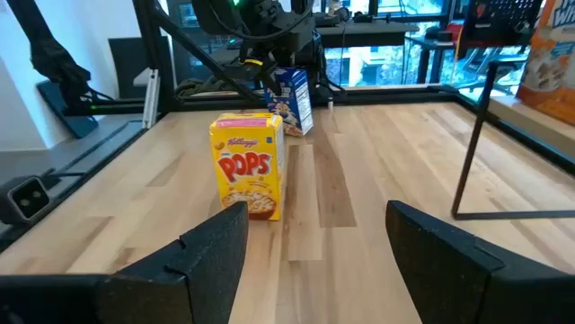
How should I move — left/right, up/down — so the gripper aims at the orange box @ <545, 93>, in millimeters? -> 189mm to the right and 27mm up should do it.
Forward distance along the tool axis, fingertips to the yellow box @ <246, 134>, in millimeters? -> 206mm more.
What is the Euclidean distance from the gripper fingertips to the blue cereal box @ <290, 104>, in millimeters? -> Estimated at 443mm.
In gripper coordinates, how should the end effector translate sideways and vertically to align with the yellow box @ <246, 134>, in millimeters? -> In gripper coordinates, pointing the fingers straight at the yellow box @ <246, 134> calls for a shift of 61mm to the left and 26mm down.
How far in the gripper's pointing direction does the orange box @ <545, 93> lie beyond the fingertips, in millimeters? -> Estimated 138mm.
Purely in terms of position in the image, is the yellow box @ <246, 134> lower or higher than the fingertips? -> The yellow box @ <246, 134> is higher in the image.
